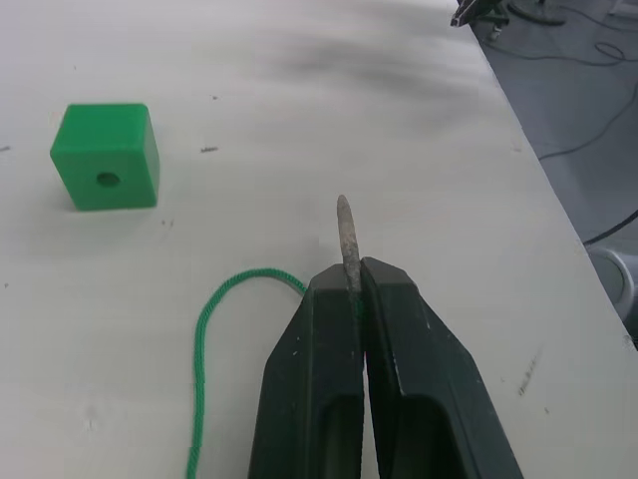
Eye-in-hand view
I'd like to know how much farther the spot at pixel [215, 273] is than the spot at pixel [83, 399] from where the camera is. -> About 1.2 inches
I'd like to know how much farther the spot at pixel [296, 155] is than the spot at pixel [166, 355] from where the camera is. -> About 2.7 inches
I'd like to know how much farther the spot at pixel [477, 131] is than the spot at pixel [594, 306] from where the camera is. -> About 2.8 inches
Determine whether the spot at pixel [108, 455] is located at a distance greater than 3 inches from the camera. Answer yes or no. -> Yes
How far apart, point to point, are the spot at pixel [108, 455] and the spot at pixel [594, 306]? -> About 6.5 inches
